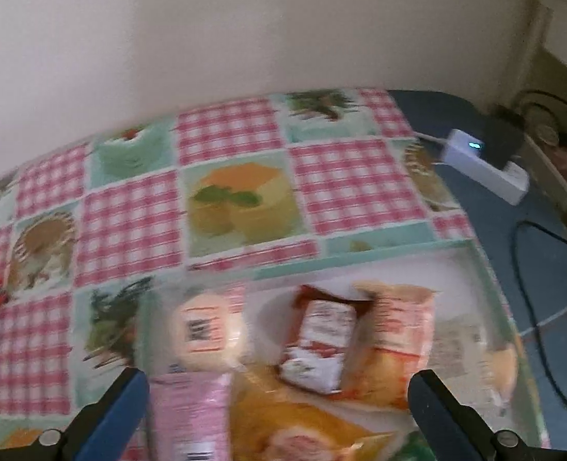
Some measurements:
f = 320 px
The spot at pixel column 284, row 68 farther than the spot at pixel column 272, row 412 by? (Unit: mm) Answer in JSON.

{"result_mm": 228}

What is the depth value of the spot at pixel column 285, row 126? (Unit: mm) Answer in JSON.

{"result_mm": 371}

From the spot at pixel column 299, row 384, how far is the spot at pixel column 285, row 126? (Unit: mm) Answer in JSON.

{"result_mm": 289}

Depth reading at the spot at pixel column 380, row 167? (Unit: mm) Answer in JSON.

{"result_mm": 345}

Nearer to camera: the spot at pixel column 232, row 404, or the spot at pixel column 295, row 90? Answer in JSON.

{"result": "spot at pixel column 232, row 404"}

